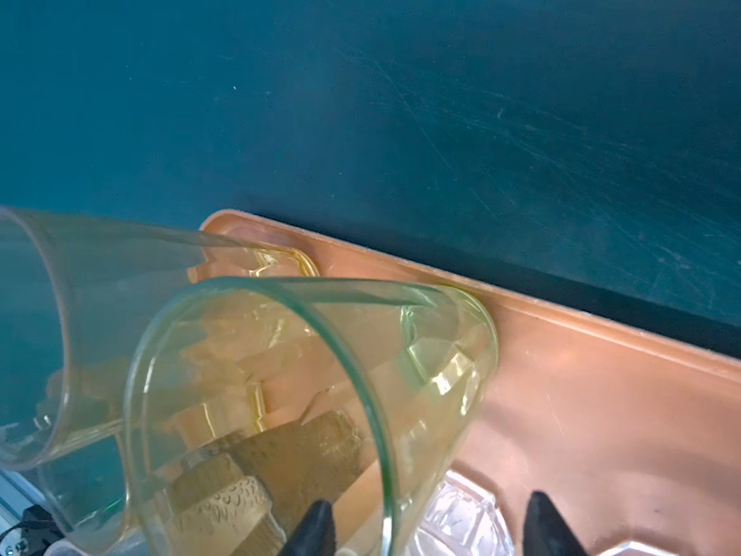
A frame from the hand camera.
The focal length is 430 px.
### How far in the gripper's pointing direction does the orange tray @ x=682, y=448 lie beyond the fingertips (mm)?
69 mm

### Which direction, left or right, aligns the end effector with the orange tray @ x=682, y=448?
right

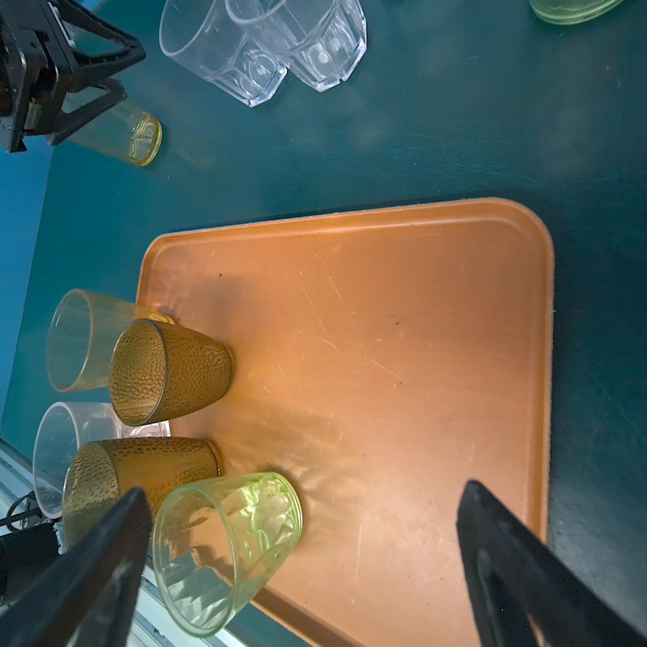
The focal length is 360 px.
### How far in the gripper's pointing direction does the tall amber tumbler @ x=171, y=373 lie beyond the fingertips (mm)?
143 mm

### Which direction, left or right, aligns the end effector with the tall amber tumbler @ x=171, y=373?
left

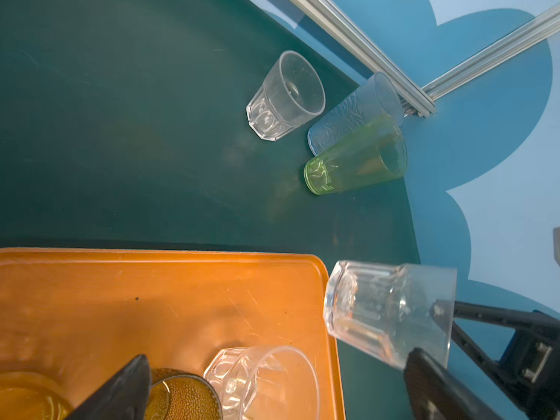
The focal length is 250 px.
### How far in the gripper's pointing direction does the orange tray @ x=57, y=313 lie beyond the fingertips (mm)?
85 mm

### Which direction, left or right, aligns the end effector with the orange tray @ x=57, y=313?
left

